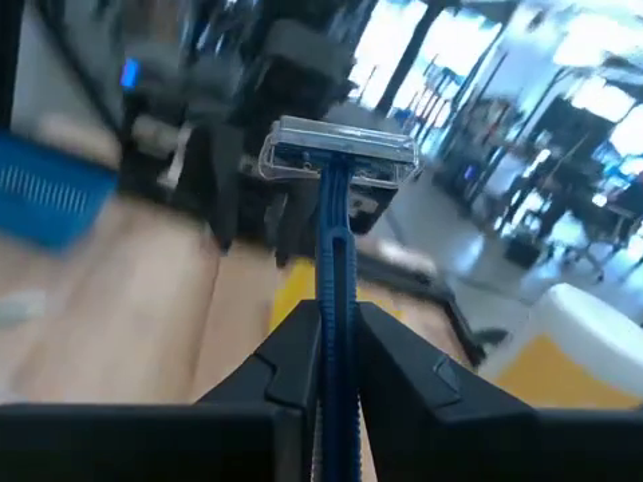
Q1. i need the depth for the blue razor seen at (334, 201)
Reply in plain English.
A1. The estimated depth of the blue razor seen at (334, 201) from the camera is 11.4 cm.

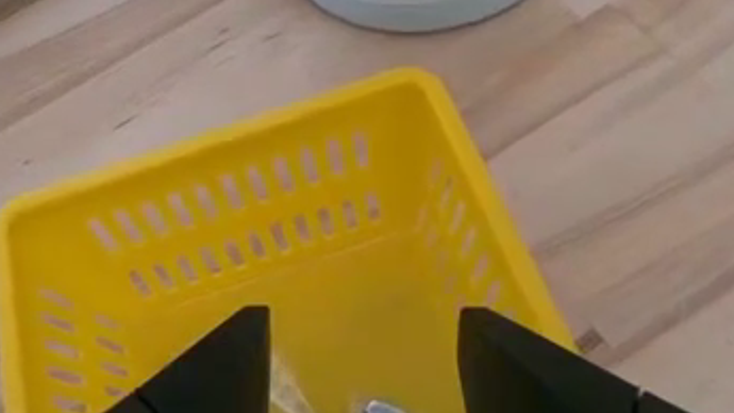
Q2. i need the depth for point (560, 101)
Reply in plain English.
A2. The estimated depth of point (560, 101) from the camera is 22.9 cm.

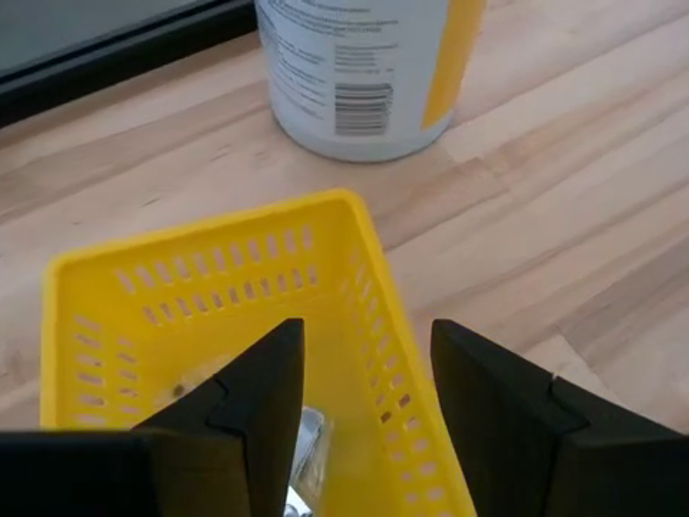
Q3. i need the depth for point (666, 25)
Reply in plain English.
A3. The estimated depth of point (666, 25) from the camera is 30.7 cm.

